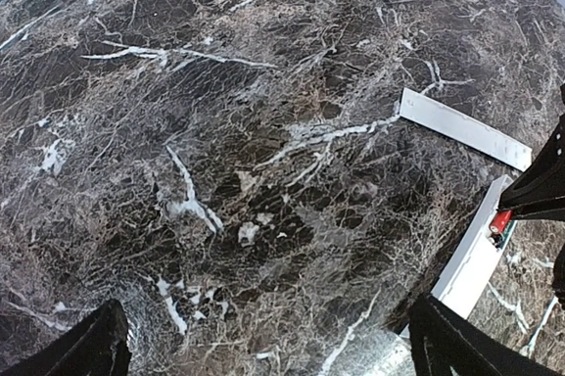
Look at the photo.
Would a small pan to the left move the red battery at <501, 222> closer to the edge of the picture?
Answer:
yes
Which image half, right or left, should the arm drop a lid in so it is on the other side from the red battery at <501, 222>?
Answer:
left
